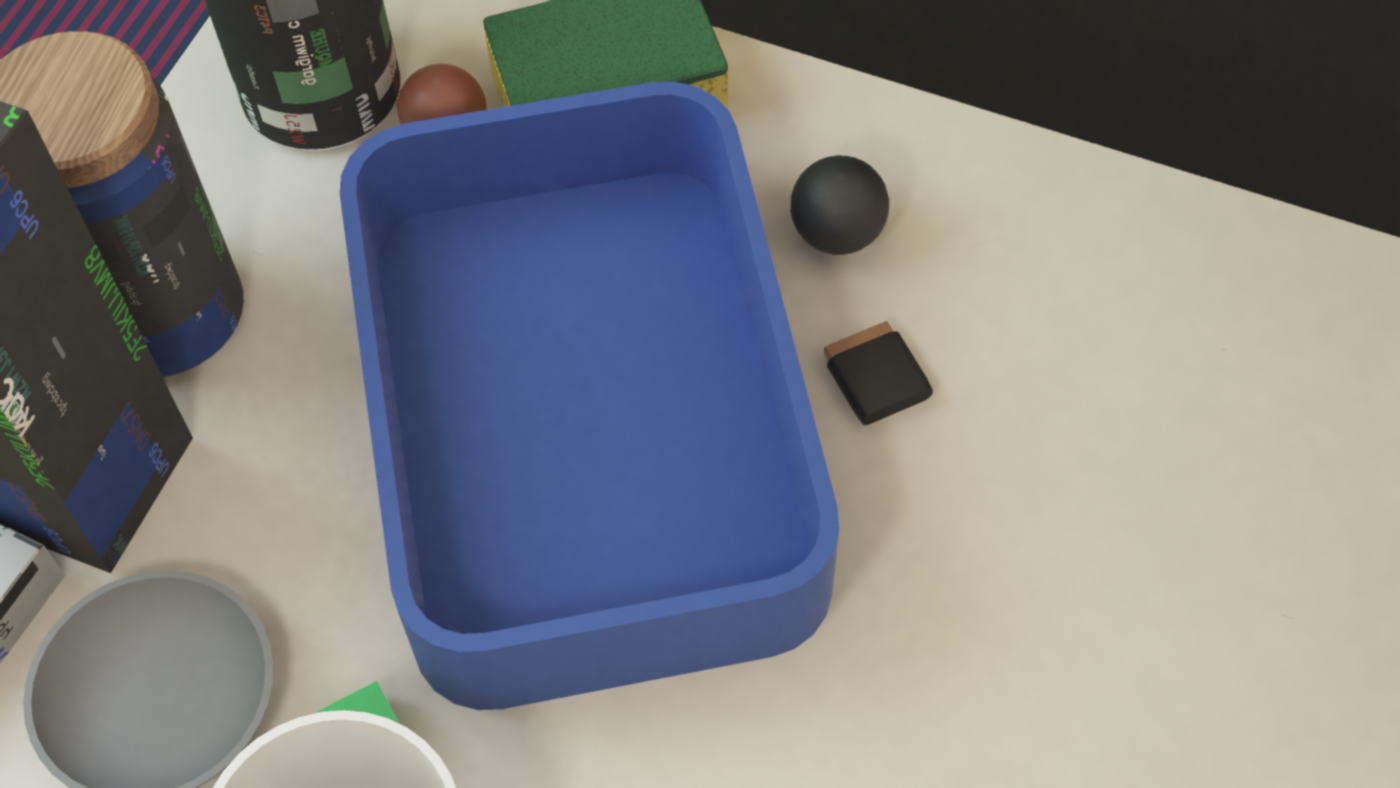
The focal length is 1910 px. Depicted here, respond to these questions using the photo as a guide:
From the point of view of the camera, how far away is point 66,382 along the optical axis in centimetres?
68.4

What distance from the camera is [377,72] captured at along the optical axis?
33.40 inches

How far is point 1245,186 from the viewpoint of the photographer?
1243 mm

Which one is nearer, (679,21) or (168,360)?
(168,360)

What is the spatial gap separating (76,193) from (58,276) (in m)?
0.052

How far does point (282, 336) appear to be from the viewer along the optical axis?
2.691 ft

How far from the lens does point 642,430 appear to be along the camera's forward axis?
791mm

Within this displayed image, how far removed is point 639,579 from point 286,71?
0.268 meters

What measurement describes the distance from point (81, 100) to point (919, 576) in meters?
0.366

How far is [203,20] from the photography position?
181.1 cm

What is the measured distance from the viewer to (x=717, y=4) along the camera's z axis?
130.2 centimetres

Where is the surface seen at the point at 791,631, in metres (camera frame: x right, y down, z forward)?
(0.035, 0.090, 0.728)

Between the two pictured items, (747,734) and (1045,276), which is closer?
(747,734)

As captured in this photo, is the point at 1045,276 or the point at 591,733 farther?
the point at 1045,276

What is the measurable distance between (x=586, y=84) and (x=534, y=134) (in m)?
0.039

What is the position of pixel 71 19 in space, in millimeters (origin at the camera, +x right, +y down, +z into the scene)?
(-596, -355, 1814)

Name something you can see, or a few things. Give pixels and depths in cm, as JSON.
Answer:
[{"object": "bowl", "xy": [148, 684], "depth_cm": 73.7}, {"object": "plug", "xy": [877, 373], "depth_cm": 79.5}]

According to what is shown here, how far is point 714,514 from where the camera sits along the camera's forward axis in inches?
30.35
